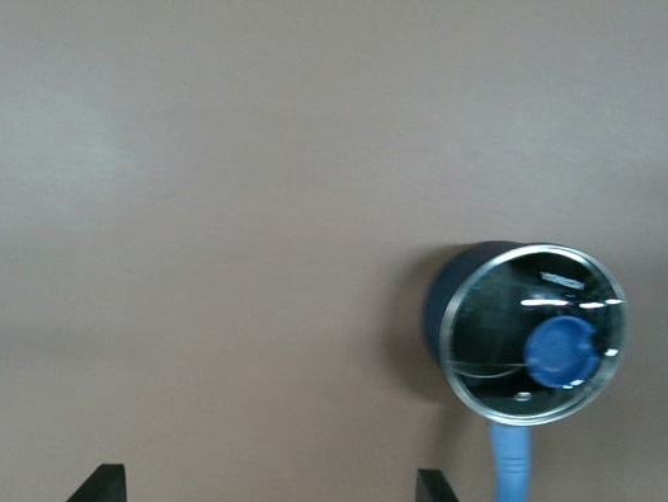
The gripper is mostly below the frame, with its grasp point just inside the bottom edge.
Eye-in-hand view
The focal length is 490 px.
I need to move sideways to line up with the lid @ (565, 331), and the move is 225 mm right.
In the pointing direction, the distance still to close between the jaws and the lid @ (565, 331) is 239 mm.
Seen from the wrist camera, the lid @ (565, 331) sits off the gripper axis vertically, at 25 mm up.
